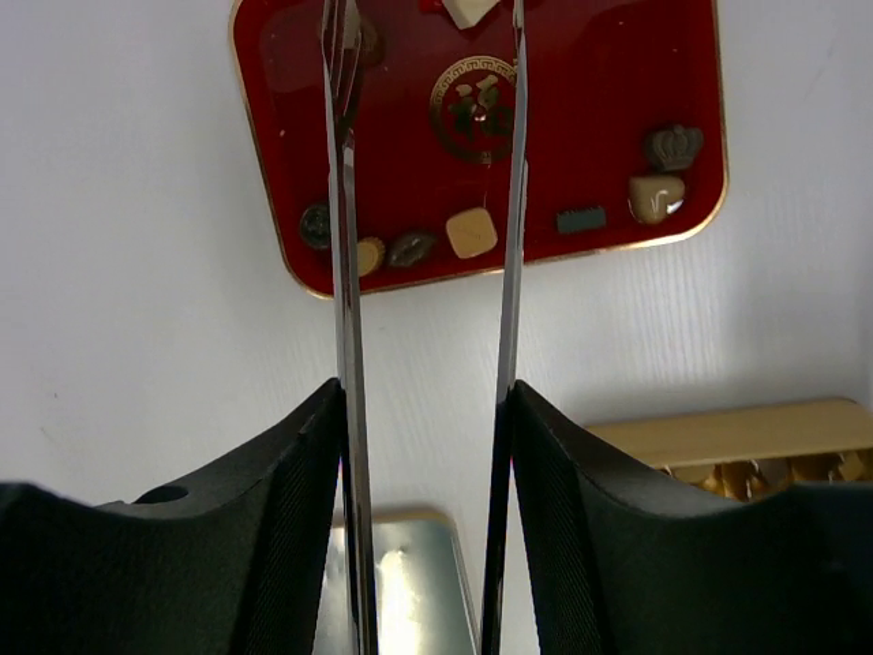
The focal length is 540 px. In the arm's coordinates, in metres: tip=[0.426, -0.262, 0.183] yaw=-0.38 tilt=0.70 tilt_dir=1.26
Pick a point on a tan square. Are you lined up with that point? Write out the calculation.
Tan square: pixel (471, 231)
Where the gripper would land if it went straight down: (445, 309)
Gap right in the picture ≈ 0.014 m
Gap up in the picture ≈ 0.045 m
Picture right, in the arm's axes = (cos(yaw), sin(yaw)) = (cos(-0.38), sin(-0.38)) = (0.929, -0.371)
Picture up, in the arm's axes = (-sin(yaw), cos(yaw)) = (0.371, 0.929)
Move = gap right × picture right + gap up × picture up = 0.014 × (0.929, -0.371) + 0.045 × (0.371, 0.929) = (0.030, 0.037) m
Target = tip + move = (0.426, -0.262) + (0.030, 0.037) = (0.456, -0.225) m
Distance to move = √(0.030² + 0.037²) = 0.048 m
Lined up (within 0.02 m)? 0.048 ≥ 0.02, so no
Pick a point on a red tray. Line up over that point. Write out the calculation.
Red tray: pixel (619, 68)
Where the gripper would land if it went straight down: (445, 309)
Gap right in the picture ≈ 0.091 m
Gap up in the picture ≈ 0.130 m
Picture right, in the arm's axes = (cos(yaw), sin(yaw)) = (cos(-0.38), sin(-0.38)) = (0.929, -0.371)
Picture up, in the arm's axes = (-sin(yaw), cos(yaw)) = (0.371, 0.929)
Move = gap right × picture right + gap up × picture up = 0.091 × (0.929, -0.371) + 0.130 × (0.371, 0.929) = (0.133, 0.087) m
Target = tip + move = (0.426, -0.262) + (0.133, 0.087) = (0.559, -0.175) m
Distance to move = √(0.133² + 0.087²) = 0.159 m
Lined up already (within 0.02 m)? 0.159 ≥ 0.02, so no
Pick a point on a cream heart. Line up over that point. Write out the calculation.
Cream heart: pixel (656, 191)
Where the gripper would land if it went straight down: (445, 309)
Gap right in the picture ≈ 0.112 m
Gap up in the picture ≈ 0.066 m
Picture right, in the arm's axes = (cos(yaw), sin(yaw)) = (cos(-0.38), sin(-0.38)) = (0.929, -0.371)
Picture up, in the arm's axes = (-sin(yaw), cos(yaw)) = (0.371, 0.929)
Move = gap right × picture right + gap up × picture up = 0.112 × (0.929, -0.371) + 0.066 × (0.371, 0.929) = (0.129, 0.020) m
Target = tip + move = (0.426, -0.262) + (0.129, 0.020) = (0.555, -0.242) m
Distance to move = √(0.129² + 0.020²) = 0.131 m
Lined up already (within 0.02 m)? 0.131 ≥ 0.02, so no
